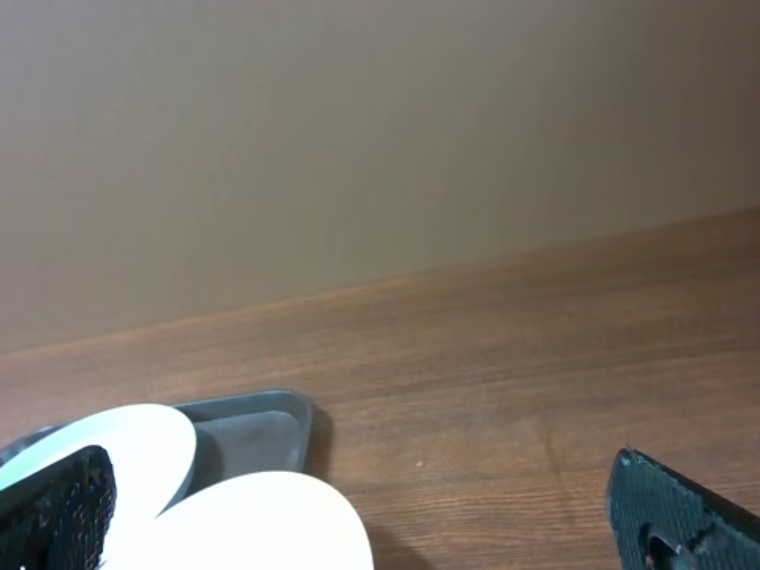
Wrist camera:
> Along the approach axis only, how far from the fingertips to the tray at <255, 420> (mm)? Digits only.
269
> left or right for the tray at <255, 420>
left
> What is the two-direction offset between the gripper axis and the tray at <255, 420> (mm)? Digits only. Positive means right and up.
[-90, -210]
